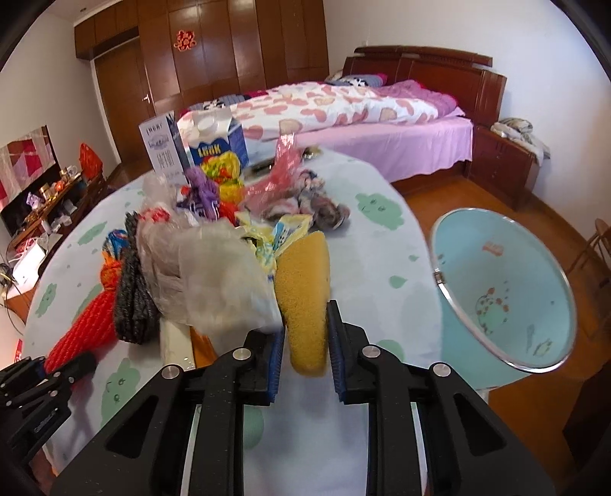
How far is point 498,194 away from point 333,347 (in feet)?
6.36

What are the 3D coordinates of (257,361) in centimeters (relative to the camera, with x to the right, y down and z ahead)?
(-1.6, 4.0, 7.7)

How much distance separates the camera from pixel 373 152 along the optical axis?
105.8 cm

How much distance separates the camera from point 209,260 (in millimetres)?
88

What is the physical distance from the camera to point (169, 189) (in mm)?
170

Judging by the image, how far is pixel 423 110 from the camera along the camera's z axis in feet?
3.57

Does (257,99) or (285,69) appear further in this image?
(285,69)

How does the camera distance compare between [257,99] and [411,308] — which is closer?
[411,308]

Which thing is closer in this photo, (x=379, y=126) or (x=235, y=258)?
(x=235, y=258)

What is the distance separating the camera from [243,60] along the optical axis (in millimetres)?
2398

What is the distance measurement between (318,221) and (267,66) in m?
3.56

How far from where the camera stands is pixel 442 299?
159mm

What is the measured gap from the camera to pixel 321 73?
296.3cm

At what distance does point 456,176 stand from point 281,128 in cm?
142.2

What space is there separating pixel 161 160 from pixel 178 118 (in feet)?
10.43

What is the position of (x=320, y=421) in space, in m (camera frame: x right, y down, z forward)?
(0.010, 0.093, 0.103)

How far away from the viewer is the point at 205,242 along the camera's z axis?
3.52 inches
